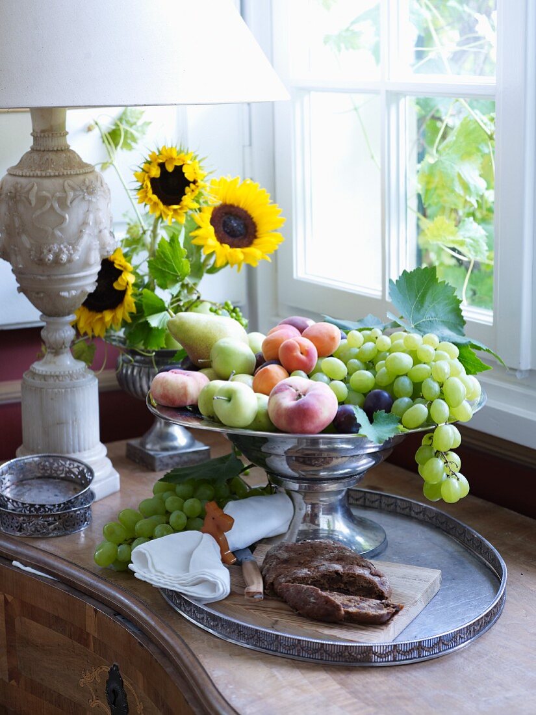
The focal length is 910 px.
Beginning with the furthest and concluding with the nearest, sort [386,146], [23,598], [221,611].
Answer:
[386,146] > [23,598] > [221,611]

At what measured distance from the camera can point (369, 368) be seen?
1114 millimetres

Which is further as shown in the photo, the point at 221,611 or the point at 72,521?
the point at 72,521

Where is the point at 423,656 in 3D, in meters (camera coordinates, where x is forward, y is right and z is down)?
(0.92, 0.16, 0.30)

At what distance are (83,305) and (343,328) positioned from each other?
41cm

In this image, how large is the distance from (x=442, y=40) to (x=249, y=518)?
776 mm

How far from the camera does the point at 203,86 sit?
1.09 meters

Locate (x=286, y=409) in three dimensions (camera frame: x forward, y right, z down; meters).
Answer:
(0.98, 0.02, 0.06)

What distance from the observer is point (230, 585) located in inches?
41.8

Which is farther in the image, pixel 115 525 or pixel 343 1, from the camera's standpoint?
pixel 343 1

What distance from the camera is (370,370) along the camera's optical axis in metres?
1.11

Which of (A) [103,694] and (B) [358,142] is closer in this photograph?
(A) [103,694]

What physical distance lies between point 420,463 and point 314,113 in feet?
2.70

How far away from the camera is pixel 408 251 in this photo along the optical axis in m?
1.50

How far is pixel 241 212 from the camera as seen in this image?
4.50ft

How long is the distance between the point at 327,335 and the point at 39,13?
50 centimetres

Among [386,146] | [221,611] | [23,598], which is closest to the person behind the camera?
[221,611]

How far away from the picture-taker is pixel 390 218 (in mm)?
1479

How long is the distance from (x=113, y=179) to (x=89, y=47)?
0.54 meters

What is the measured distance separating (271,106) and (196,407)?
81 centimetres

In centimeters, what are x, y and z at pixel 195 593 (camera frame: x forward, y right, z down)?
(101, -8, 26)

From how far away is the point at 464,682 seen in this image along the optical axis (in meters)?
0.89

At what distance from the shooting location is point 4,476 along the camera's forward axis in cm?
129
